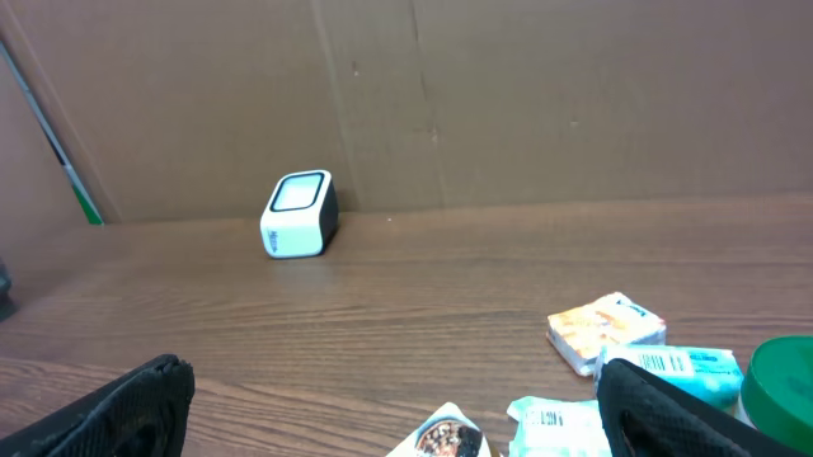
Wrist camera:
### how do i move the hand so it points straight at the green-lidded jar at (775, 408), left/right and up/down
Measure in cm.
Right 16.8 centimetres and down 8.0 centimetres.

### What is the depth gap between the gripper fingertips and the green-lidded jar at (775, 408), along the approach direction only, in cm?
Roughly 6.3 centimetres.

